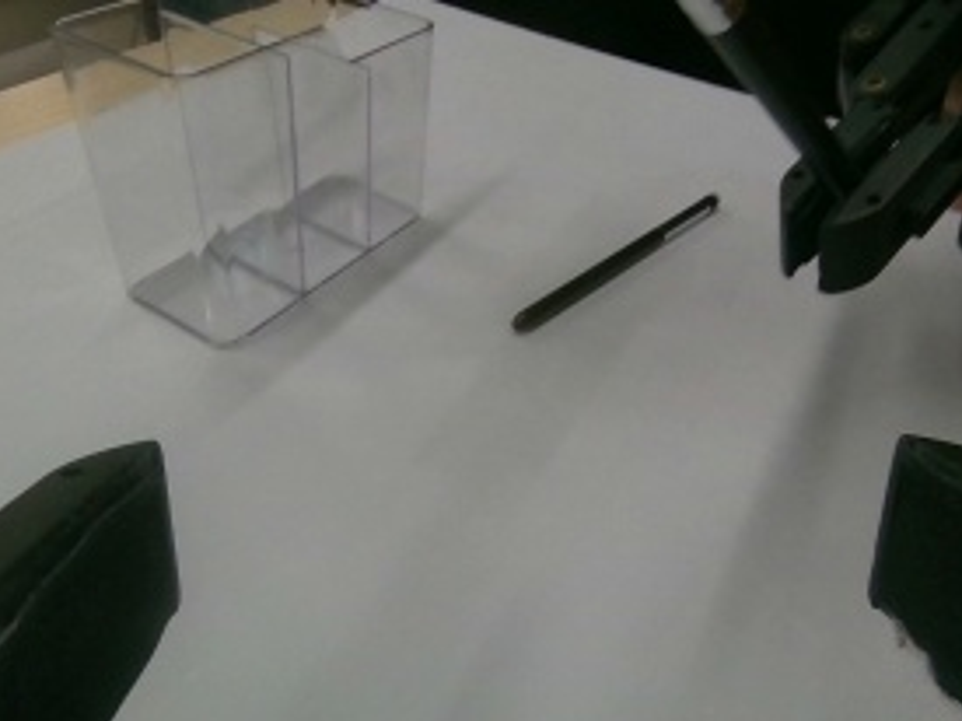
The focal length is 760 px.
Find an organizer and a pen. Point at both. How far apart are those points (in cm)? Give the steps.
Organizer: pixel (250, 103), depth ≈ 23.3 cm
Pen: pixel (592, 278), depth ≈ 32.4 cm
Difference across the image ≈ 12.8 cm
Depth difference = 32.4 - 23.3 = 9.1 cm
Straight-line distance = √(difference across the image² + depth difference²) = √(12.8² + 9.1²) = 15.7 cm
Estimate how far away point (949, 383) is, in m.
0.300
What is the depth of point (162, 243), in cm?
26.0
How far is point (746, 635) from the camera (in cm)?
21.5
